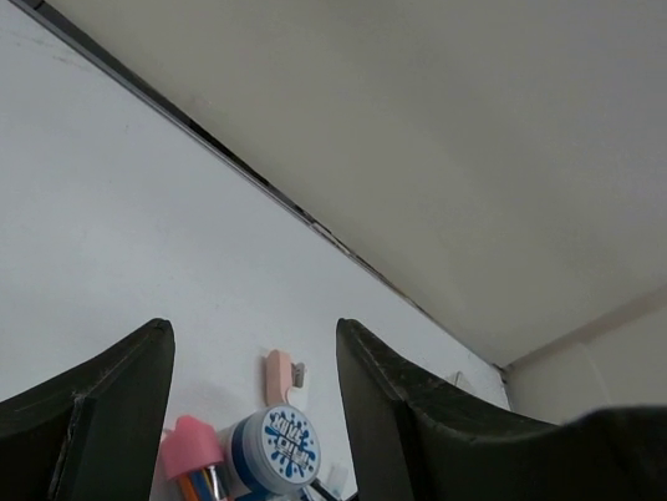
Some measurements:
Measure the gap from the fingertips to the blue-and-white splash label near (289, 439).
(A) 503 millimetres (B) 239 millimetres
B
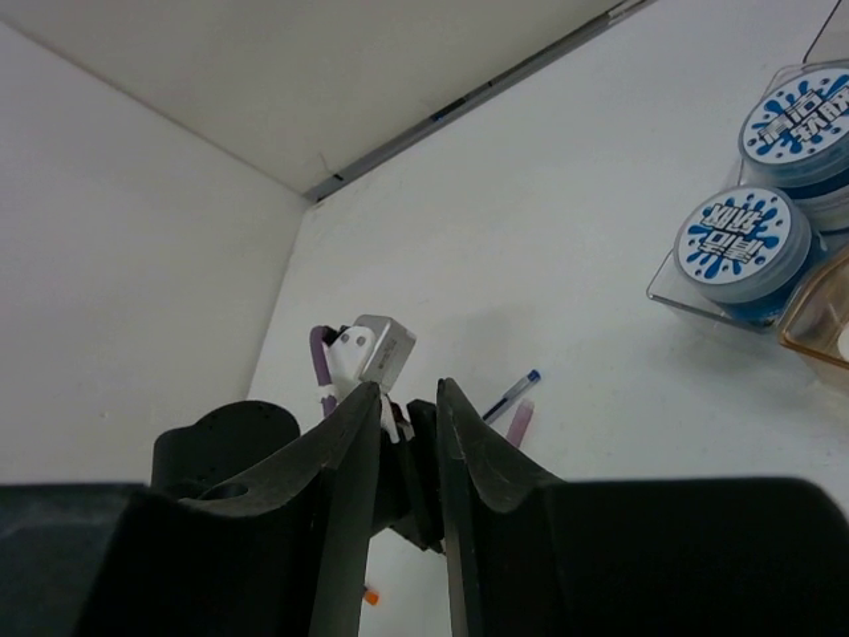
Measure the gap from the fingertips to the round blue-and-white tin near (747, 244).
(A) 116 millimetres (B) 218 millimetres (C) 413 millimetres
B
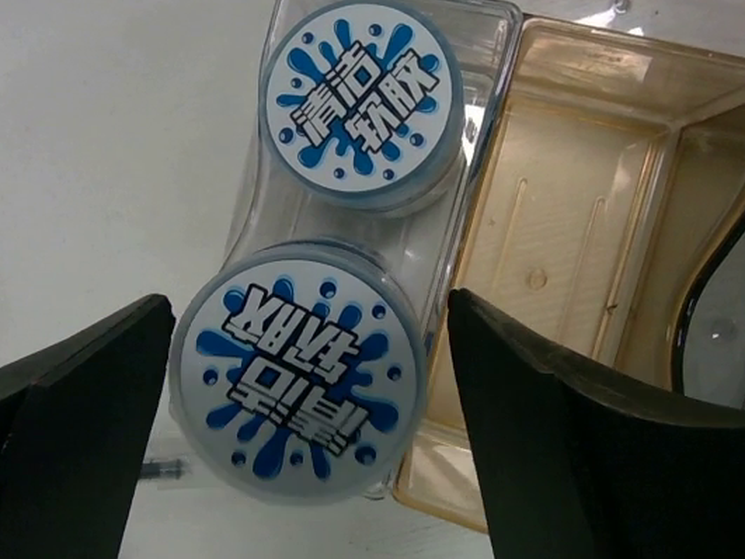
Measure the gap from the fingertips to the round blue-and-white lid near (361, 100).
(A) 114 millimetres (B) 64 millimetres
B
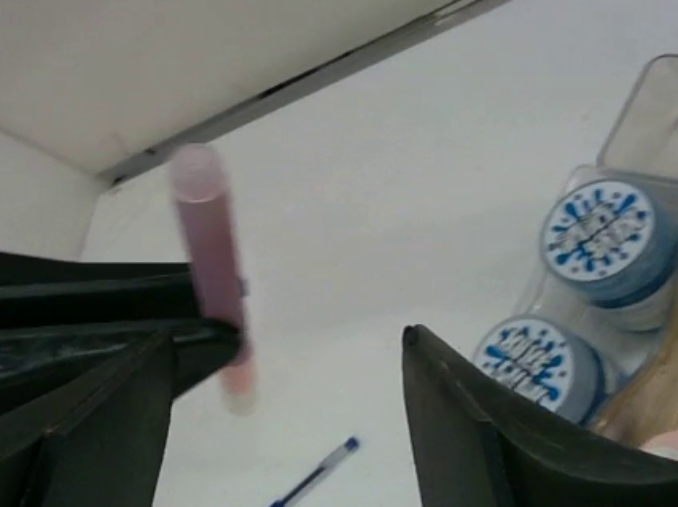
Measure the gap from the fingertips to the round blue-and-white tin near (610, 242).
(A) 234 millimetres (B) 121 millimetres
A
